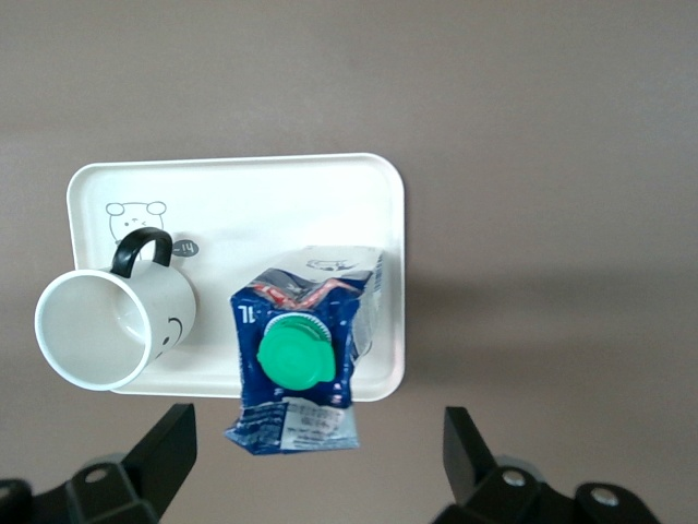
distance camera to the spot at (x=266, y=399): 19 cm
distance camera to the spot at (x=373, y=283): 28 cm
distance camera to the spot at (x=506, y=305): 37 cm
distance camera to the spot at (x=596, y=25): 33 cm
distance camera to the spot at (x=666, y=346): 36 cm
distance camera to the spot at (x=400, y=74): 35 cm
